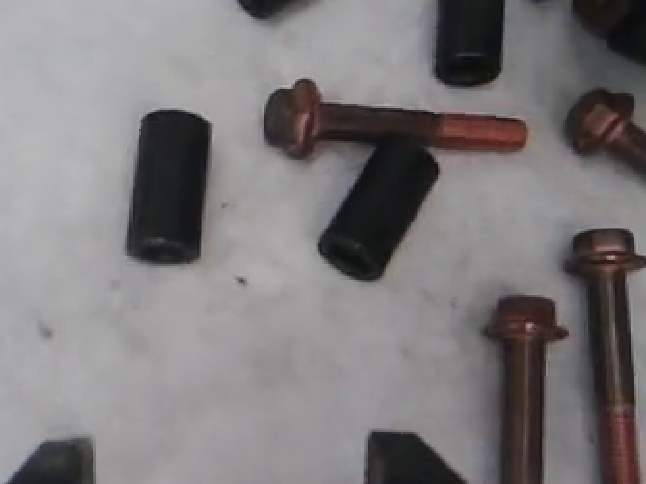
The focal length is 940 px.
How much extra distance from the camera does the surface at <405, 180> have compared with the surface at <6, 367>? A rough figure will do. Tell me briefly.
Answer:
3 cm behind.
Say the depth of the surface at <317, 80>. A rough figure will do. Tell me briefly.
Answer:
I'd estimate 25 cm.
Please verify whether the lens is less than 50 cm from the surface at <446, 64>.
Answer:
Yes.
Find the distance between the surface at <151, 373> and the camera. A rough figure will do. Tell me briefly.
Answer:
The surface at <151, 373> sits about 22 cm away.
